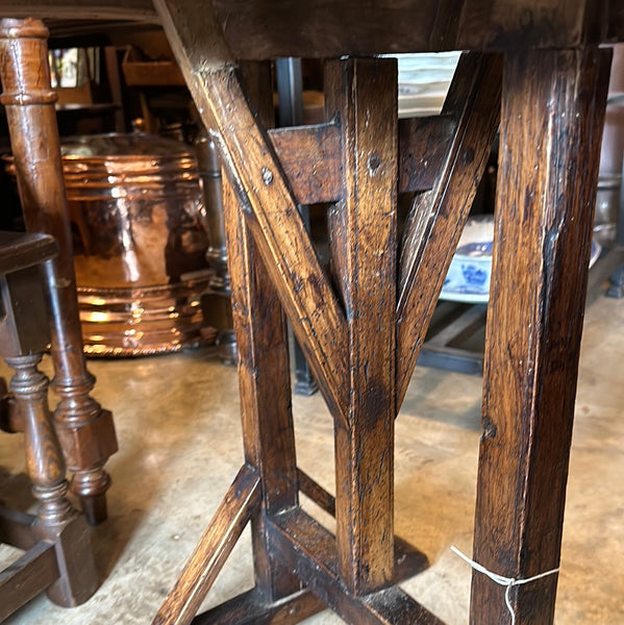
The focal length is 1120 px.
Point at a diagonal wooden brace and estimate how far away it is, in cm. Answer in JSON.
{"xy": [446, 203], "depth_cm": 117.4}
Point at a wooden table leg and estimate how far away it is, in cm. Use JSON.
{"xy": [533, 324], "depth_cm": 101.2}
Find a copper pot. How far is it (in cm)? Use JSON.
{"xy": [135, 242], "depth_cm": 244.4}
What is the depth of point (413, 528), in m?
1.67
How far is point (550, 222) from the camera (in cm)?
98.6
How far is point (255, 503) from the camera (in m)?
1.43
